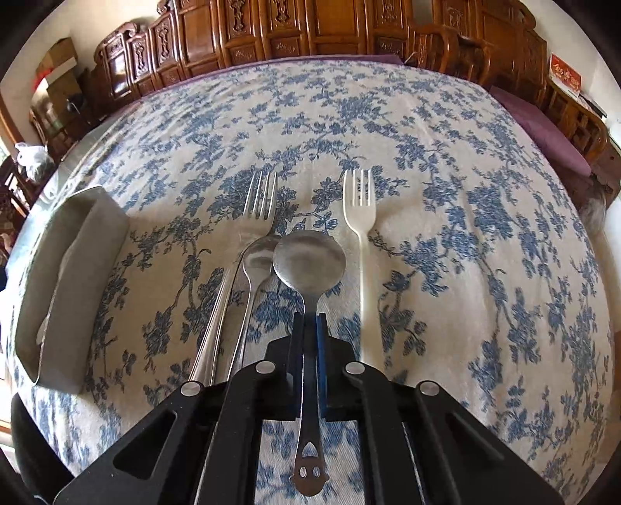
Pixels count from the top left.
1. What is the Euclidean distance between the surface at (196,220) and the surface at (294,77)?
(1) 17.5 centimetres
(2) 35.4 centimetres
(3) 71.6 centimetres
2
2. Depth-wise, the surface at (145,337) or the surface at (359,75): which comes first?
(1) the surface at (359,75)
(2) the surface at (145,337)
2
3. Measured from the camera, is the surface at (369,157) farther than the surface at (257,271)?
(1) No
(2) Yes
2
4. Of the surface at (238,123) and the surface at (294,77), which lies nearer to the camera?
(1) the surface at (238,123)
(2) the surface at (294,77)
1
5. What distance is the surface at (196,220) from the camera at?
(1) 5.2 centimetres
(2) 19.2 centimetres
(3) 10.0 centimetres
2
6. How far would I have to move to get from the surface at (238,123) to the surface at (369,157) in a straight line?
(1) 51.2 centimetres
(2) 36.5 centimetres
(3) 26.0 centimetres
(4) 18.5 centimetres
4
